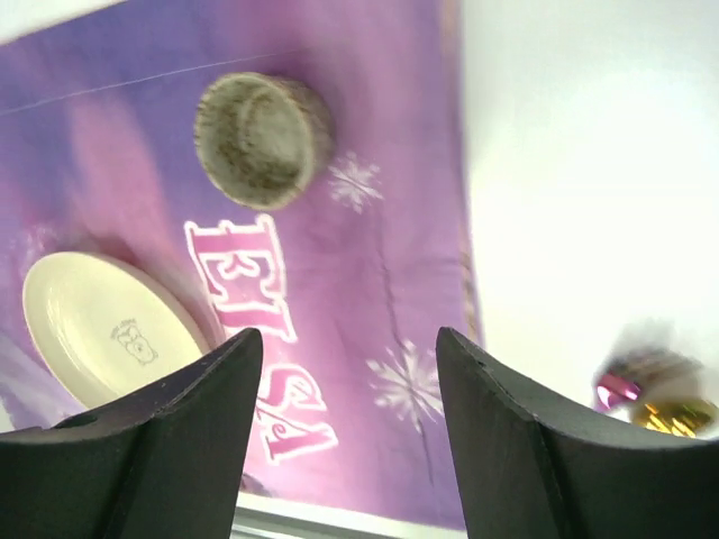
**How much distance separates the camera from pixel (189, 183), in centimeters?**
That's 30 centimeters.

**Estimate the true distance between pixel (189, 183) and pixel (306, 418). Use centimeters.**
Approximately 21 centimeters.

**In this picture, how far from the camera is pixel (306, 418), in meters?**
Estimated at 0.36 meters.

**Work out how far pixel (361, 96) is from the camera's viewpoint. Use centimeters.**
Roughly 24 centimeters from the viewpoint.

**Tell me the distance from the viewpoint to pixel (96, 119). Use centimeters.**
I'd estimate 31 centimeters.

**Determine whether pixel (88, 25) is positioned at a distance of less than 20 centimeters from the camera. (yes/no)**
No

